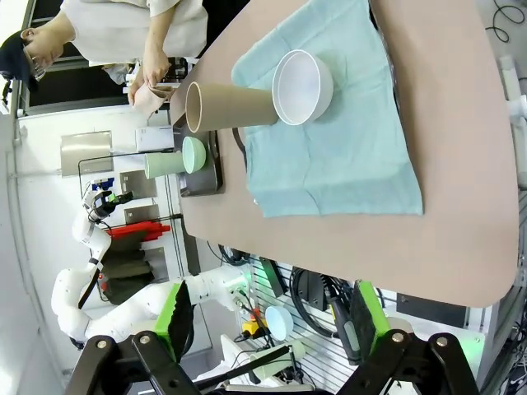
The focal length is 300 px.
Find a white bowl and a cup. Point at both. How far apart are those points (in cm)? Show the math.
White bowl: at (302, 80), depth ≈ 46.0 cm
Cup: at (215, 107), depth ≈ 45.9 cm
Offset in the image plane ≈ 14.9 cm
Depth offset = 46.0 - 45.9 = 0.1 cm
Straight-line distance = sqrt(offset in the image plane^2 + depth offset^2) = sqrt(14.9^2 + 0.1^2) = 14.9 cm
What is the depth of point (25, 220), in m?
3.41
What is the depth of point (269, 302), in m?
1.01
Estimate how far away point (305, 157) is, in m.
0.50
